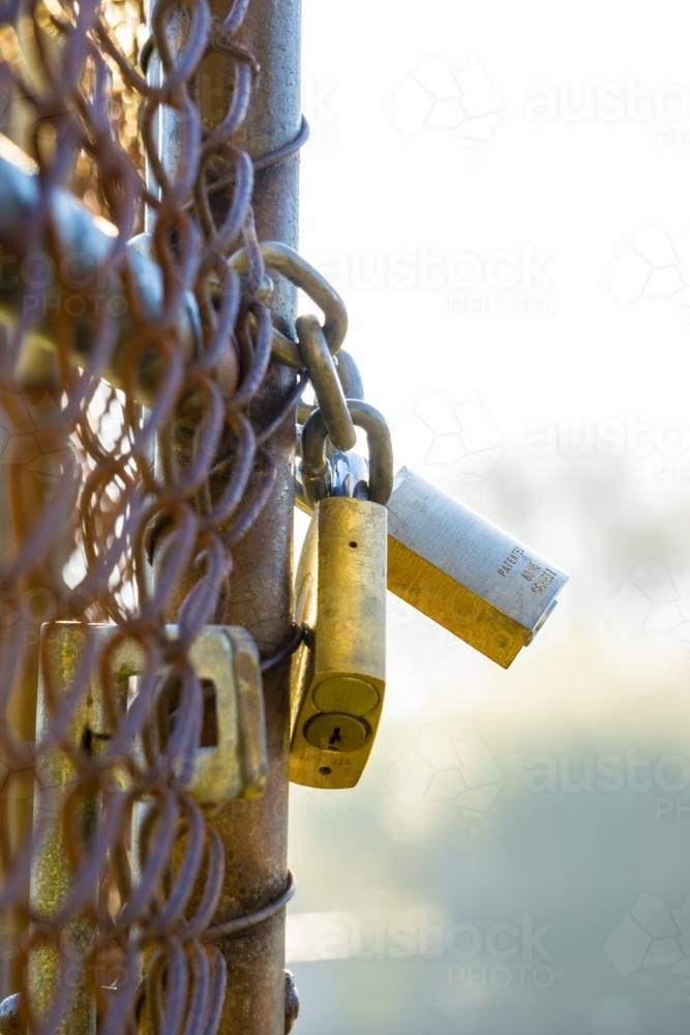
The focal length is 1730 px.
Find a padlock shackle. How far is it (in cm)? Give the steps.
Location: (376, 453)
Opposite edges: (302, 464), (391, 443)
Size in pixels = sqrt((391 - 302)**2 + (464 - 443)**2) = 91 px
Real size ~ 1.8 cm
Depth = focal length * real size / size in pixels = 1730 * 1.8 / 91 = 34.2 cm
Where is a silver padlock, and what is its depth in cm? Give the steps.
Location: (467, 569)
Opposite edges: (388, 501), (535, 631)
Size in pixels = sqrt((535 - 388)**2 + (631 - 501)**2) = 196 px
Real size ~ 4.2 cm
Depth = focal length * real size / size in pixels = 1730 * 4.2 / 196 = 37.1 cm
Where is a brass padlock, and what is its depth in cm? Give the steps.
Location: (339, 633)
Opposite edges: (333, 786), (355, 416)
Size in pixels = sqrt((355 - 333)**2 + (786 - 416)**2) = 371 px
Real size ~ 7.0 cm
Depth = focal length * real size / size in pixels = 1730 * 7.0 / 371 = 32.6 cm
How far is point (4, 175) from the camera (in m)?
0.25
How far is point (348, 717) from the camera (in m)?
0.33
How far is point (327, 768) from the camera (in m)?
0.34
